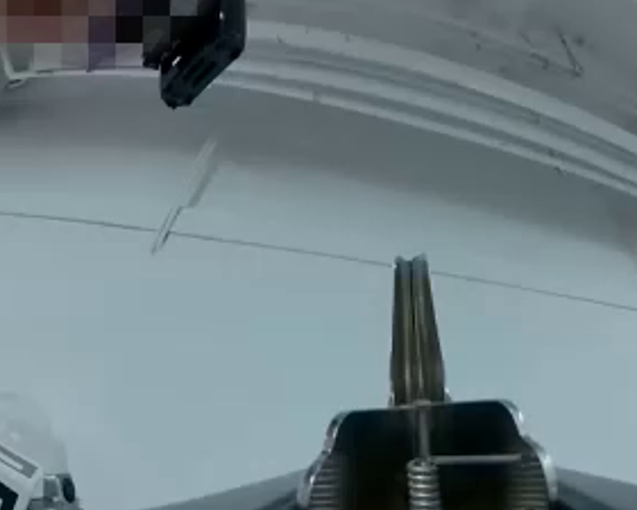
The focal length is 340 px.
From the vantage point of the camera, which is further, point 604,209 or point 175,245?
point 604,209

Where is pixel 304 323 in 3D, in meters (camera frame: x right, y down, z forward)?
(-0.055, 0.244, 1.262)

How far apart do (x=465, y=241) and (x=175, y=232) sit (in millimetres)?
1294

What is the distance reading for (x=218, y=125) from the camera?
199.5 cm

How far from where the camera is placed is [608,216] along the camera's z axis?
1.72 metres

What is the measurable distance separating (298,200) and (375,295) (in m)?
0.60

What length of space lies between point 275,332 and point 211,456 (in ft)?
1.52

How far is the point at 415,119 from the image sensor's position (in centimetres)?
149.5

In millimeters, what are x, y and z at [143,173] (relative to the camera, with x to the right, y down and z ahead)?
(-874, -408, 1747)

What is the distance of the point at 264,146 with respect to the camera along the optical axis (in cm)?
189.6

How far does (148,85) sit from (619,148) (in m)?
2.87

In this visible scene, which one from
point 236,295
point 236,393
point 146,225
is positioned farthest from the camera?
point 146,225

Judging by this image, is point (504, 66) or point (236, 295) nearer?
point (236, 295)

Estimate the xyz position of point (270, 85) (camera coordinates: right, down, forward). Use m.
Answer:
(-0.252, -0.796, 1.633)

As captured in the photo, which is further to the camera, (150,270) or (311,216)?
(311,216)

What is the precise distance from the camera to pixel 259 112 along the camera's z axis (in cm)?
209.1

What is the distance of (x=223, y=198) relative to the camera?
5.424 feet

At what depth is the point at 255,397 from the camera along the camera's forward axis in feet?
3.61

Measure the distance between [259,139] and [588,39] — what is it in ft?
7.49

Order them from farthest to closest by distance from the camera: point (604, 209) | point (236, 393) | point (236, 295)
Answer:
1. point (604, 209)
2. point (236, 295)
3. point (236, 393)

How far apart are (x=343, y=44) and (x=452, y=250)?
100.7cm

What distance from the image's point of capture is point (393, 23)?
1.82m

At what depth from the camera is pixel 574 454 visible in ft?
2.93
